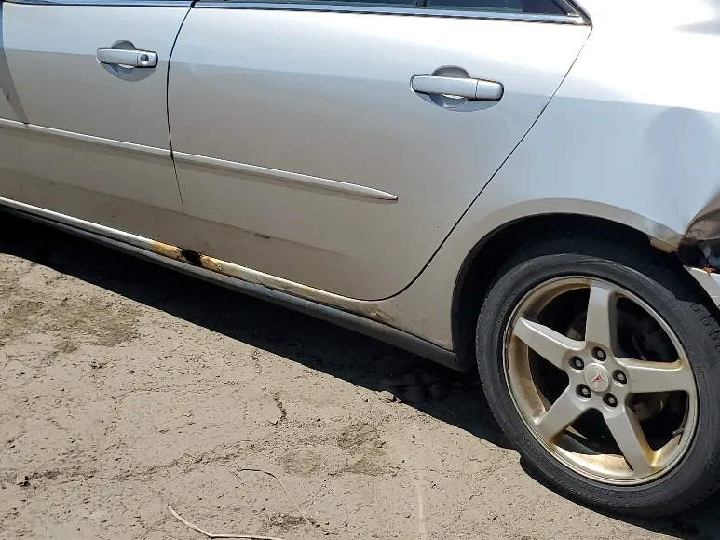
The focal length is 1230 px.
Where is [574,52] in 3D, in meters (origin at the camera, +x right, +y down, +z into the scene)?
(0.49, -0.50, 2.76)

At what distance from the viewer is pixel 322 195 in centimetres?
331

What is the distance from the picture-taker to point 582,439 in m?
3.10

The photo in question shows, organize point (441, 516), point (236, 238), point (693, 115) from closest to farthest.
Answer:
1. point (693, 115)
2. point (441, 516)
3. point (236, 238)

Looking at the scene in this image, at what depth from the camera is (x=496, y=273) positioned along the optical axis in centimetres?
309

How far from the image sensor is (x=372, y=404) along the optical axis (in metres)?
3.66

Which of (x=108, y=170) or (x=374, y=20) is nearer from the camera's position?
(x=374, y=20)

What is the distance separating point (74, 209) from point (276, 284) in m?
0.95

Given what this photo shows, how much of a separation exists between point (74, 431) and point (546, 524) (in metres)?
1.39

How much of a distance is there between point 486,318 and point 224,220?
0.96 meters

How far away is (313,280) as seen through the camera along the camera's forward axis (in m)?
3.50

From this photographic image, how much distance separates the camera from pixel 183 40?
11.7 ft

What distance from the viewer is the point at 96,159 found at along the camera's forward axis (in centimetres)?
397

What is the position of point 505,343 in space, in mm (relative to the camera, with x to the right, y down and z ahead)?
(366, 184, 3063)

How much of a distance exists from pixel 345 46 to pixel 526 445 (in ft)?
3.72

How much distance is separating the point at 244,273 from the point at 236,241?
0.11 m

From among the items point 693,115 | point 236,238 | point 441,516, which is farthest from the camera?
point 236,238

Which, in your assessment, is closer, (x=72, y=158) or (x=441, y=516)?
(x=441, y=516)

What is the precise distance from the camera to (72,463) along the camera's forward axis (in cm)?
339

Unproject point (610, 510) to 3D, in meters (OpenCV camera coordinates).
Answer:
(0.62, 0.60, 3.01)

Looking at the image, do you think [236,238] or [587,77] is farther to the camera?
[236,238]

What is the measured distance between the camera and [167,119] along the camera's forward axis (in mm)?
3648

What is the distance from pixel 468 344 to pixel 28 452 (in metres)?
1.25
